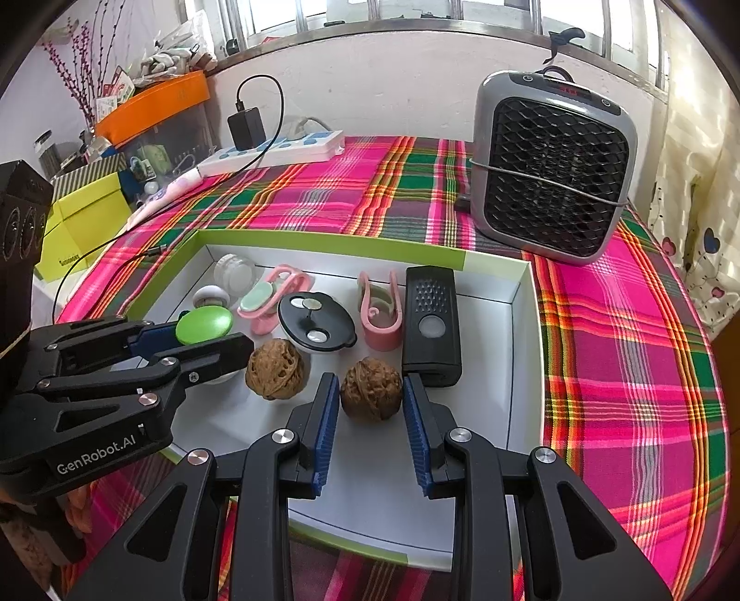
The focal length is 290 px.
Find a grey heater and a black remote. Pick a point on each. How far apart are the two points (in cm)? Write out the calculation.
Grey heater: at (553, 149), depth ≈ 12.4 cm
Black remote: at (433, 355), depth ≈ 12.1 cm
Difference across the image ≈ 14.4 cm
Depth difference = 12.4 - 12.1 = 0.3 cm
Distance = √(difference across the image² + depth difference²) = √(14.4² + 0.3²) = 14.4 cm
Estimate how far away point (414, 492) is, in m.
0.103
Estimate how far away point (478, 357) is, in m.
0.141
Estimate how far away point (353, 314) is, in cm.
16.7
